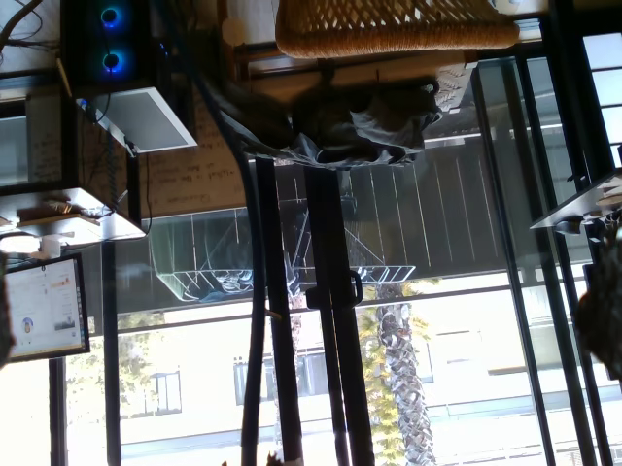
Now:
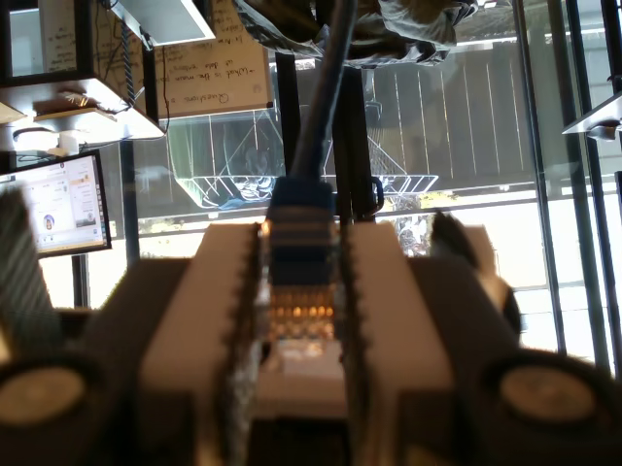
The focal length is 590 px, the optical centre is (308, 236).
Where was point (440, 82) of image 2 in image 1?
[413, 177]
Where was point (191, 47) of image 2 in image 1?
[175, 152]
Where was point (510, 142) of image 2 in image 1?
[482, 232]
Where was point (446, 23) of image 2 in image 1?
[414, 131]
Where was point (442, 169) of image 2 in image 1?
[419, 259]
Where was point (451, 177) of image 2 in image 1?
[428, 266]
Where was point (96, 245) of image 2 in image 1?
[74, 348]
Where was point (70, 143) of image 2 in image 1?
[52, 246]
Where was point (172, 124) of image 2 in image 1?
[154, 223]
